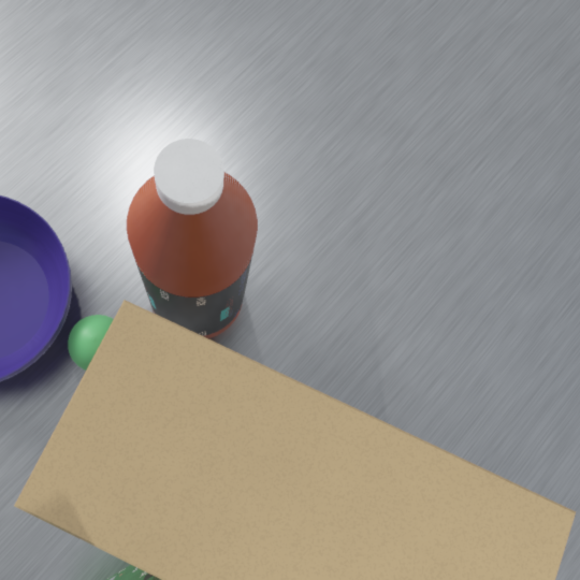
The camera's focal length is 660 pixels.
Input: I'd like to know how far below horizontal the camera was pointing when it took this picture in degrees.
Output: 74
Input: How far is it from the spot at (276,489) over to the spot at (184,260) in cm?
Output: 13.0
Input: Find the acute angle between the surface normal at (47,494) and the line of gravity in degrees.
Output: 0
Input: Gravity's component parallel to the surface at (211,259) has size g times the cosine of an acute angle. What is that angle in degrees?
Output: 27
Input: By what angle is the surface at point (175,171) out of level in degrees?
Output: 0
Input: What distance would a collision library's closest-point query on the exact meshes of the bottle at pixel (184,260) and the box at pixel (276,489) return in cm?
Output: 3.2
